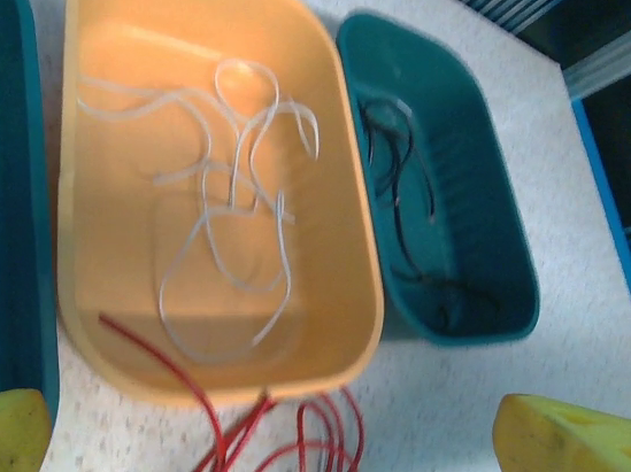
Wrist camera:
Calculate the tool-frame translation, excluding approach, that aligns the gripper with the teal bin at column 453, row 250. 15.7 centimetres to the right / 10.0 centimetres down
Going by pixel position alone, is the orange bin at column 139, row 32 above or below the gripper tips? above
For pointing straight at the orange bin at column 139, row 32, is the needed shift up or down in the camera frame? up
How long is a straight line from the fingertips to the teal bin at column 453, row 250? roughly 33.5 centimetres
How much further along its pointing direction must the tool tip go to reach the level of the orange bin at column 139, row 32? roughly 24.5 centimetres
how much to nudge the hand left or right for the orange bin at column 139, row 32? 8.4 centimetres to the left
